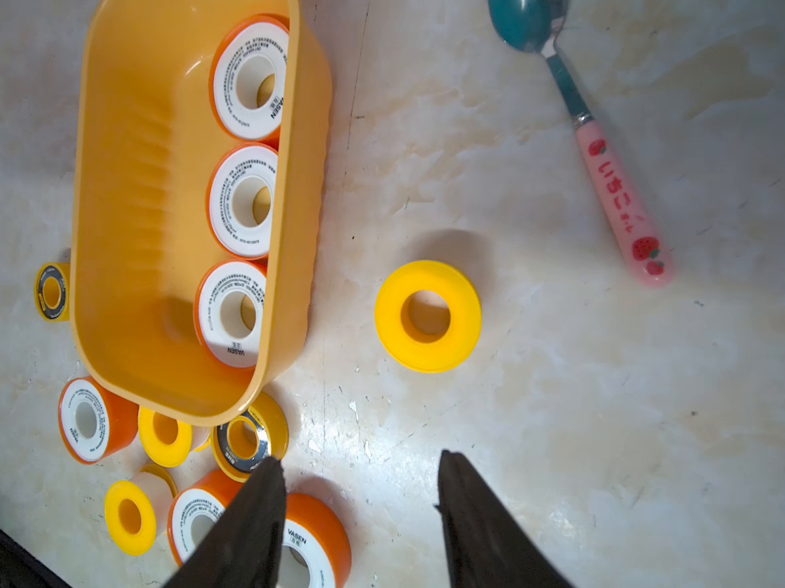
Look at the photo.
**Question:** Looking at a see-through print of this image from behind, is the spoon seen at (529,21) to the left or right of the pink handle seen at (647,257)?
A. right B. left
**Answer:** A.

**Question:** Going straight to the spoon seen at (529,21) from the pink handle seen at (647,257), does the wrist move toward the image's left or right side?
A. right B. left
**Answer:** B.

